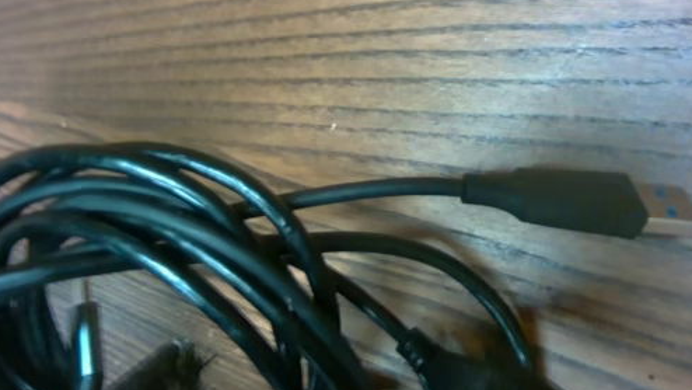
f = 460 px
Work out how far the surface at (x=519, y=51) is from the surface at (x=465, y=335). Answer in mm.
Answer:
78 millimeters
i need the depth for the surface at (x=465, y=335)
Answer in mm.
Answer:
126 millimeters
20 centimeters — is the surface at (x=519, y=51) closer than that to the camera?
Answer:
yes
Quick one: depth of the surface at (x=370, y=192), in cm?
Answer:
13.0 centimeters
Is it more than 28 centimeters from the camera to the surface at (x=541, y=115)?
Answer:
no
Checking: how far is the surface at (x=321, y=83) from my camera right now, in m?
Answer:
0.144 meters
